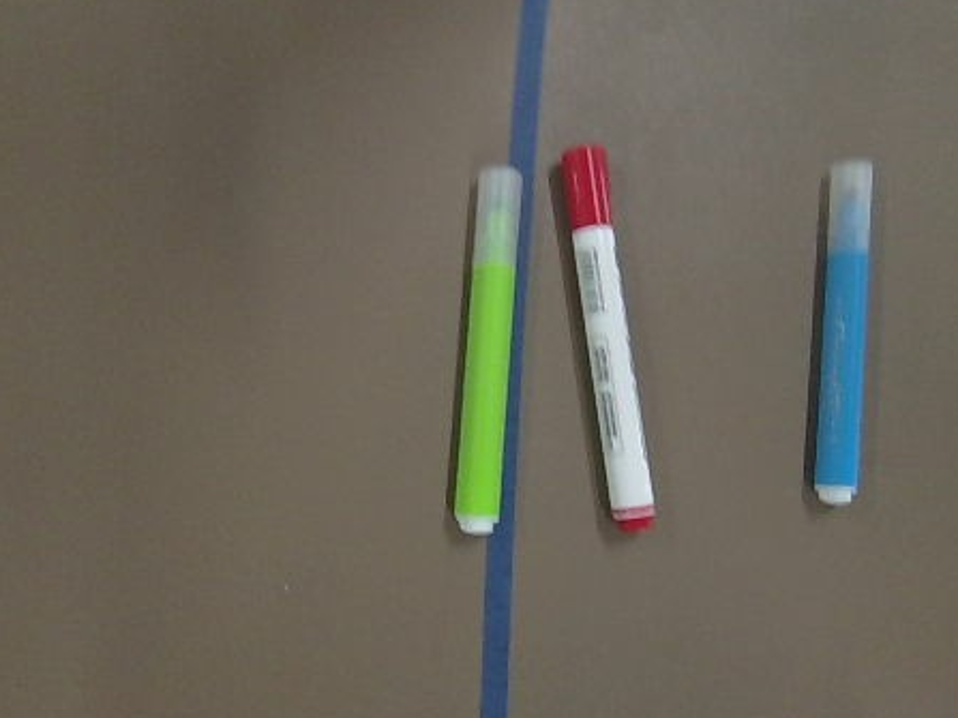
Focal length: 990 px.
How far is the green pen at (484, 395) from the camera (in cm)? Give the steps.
True span ≈ 13.4 cm
Edge pixels: (475, 535), (501, 167)
Span in pixels = √((501 - 475)² + (535 - 167)²) = 369 px
Distance from the camera = focal length × true span / span in pixels = 990 × 13.4 / 369 = 36.0 cm
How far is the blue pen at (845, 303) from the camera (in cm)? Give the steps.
True span ≈ 13.1 cm
Edge pixels: (835, 505), (853, 162)
Span in pixels = √((853 - 835)² + (505 - 162)²) = 343 px
Distance from the camera = focal length × true span / span in pixels = 990 × 13.1 / 343 = 37.8 cm
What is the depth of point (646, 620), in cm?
37.4
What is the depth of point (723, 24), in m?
0.382
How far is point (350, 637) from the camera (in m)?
0.354
